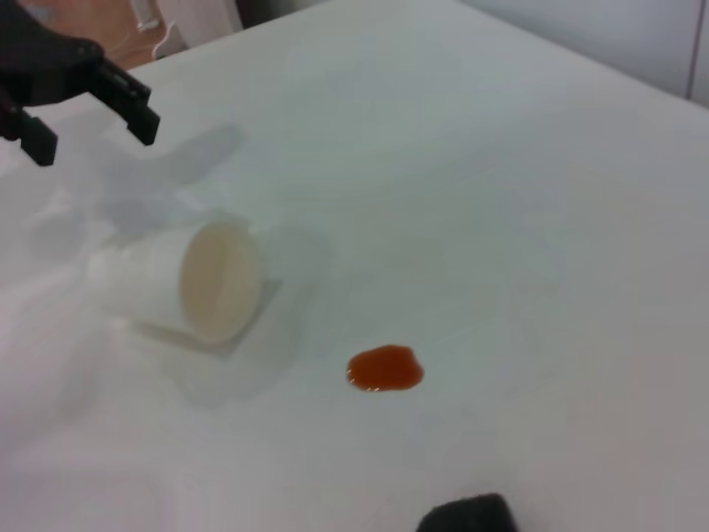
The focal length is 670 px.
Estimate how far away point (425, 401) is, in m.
0.35
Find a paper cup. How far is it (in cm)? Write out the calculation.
Pixel: (149, 285)
Edges: (164, 231), (187, 333)
Size in pixels = sqrt((187 - 164)^2 + (333 - 231)^2) = 105 px
Actual size: about 5.9 cm
Depth = focal length * actual size / size in pixels = 670 * 5.9 / 105 = 37.6 cm
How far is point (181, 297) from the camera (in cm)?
37.1
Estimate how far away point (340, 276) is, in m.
0.43
